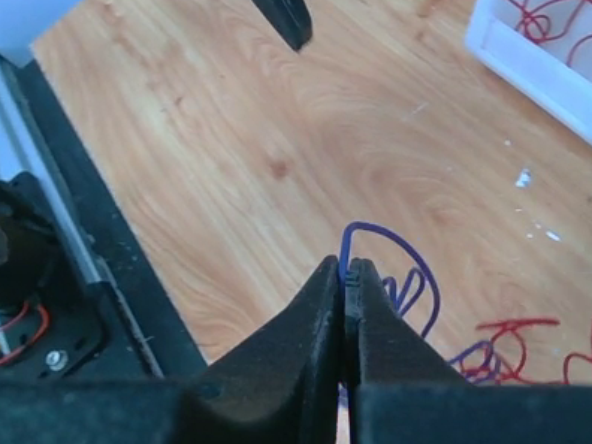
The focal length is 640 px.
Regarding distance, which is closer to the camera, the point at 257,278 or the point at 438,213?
the point at 438,213

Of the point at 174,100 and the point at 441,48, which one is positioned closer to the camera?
the point at 441,48

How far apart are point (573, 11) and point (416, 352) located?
38.6 cm

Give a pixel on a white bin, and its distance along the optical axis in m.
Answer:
(541,59), 0.355 m

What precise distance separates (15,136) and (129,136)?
0.449ft

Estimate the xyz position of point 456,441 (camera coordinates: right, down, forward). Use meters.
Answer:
(0.008, 0.011, 0.031)

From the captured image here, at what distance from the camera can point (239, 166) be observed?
485 mm

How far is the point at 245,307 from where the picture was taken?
432mm

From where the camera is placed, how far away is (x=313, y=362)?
0.087 meters

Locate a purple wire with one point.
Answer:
(419,259)

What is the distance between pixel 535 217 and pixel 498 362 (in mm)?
89

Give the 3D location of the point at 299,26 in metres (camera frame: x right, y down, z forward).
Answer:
(0.001, -0.045, 0.146)

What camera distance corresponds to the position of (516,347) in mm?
342

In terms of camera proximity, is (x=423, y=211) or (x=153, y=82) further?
(x=153, y=82)

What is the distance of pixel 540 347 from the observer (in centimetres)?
33.7

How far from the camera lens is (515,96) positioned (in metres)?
0.404

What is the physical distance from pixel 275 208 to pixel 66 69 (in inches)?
11.94

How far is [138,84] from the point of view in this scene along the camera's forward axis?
57.8cm

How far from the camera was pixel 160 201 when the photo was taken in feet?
1.662
